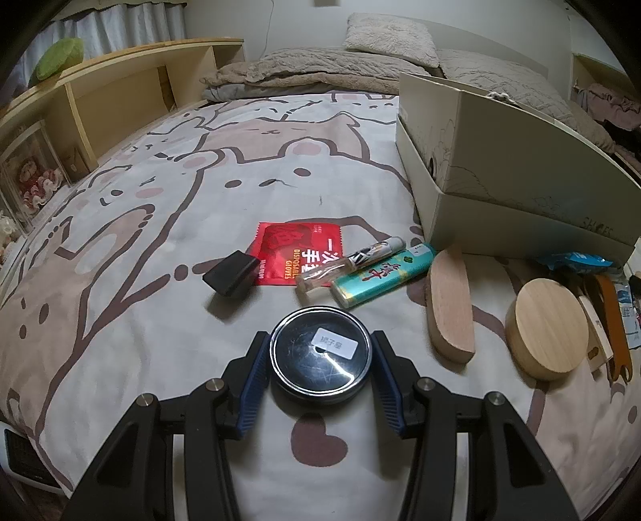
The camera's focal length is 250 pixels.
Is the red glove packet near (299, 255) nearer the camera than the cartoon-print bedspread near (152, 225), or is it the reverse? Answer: The red glove packet.
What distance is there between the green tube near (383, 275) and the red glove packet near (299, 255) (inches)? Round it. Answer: 2 inches.
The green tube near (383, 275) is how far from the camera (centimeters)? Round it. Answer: 15 centimeters.
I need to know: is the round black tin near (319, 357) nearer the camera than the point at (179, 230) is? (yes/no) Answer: Yes.
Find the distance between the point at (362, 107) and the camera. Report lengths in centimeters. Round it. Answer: 50 centimeters.
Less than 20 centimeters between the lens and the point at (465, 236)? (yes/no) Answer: Yes.
